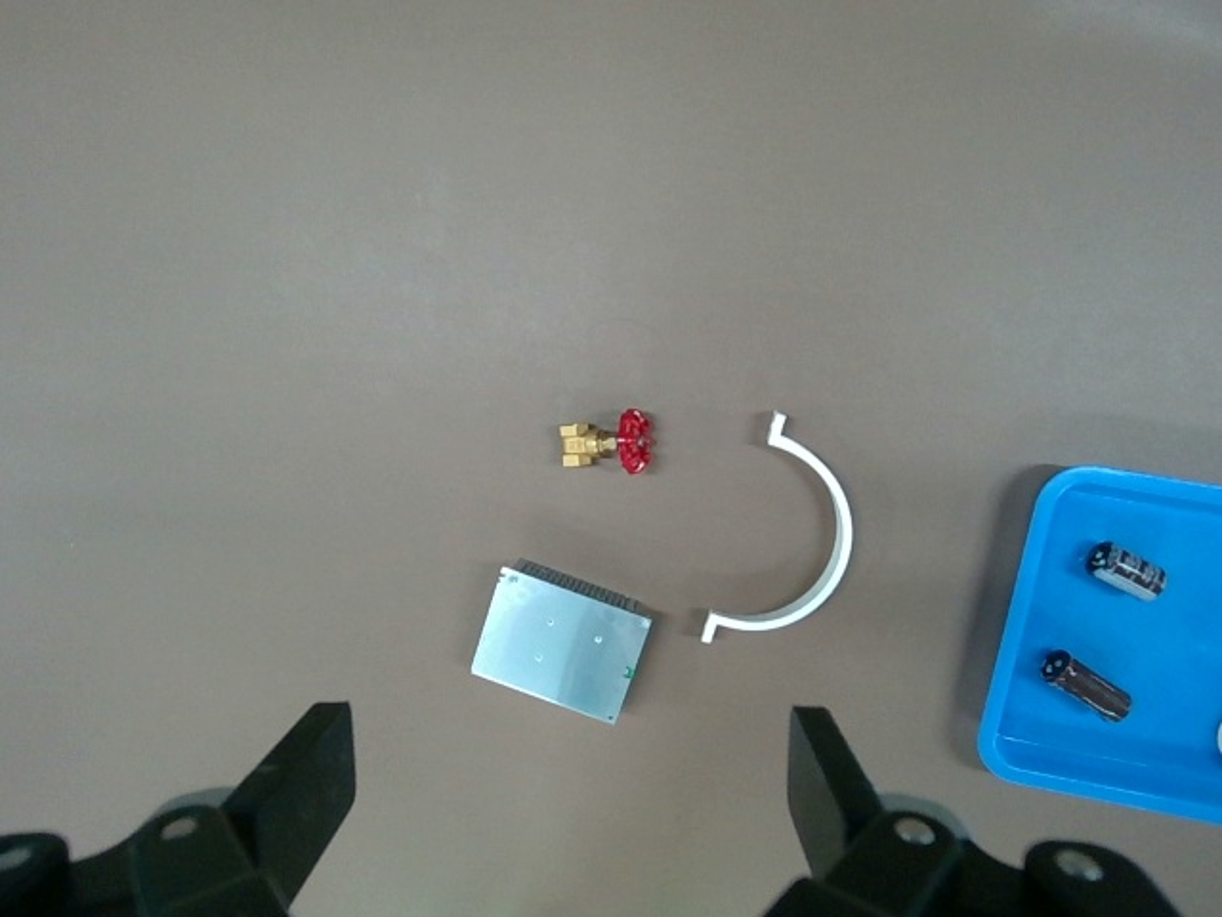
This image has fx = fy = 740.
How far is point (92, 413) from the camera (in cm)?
66.7
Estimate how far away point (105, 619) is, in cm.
69.2
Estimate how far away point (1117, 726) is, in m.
0.608
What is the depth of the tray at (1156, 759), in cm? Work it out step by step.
Physical span: about 26.1 cm
Edge pixels: (1096, 797), (1158, 478)
Span in pixels = sqrt((1158 - 1096)^2 + (797 - 478)^2) = 325 px
Distance = focal length * physical span / span in pixels = 740 * 26.1 / 325 = 59.4 cm
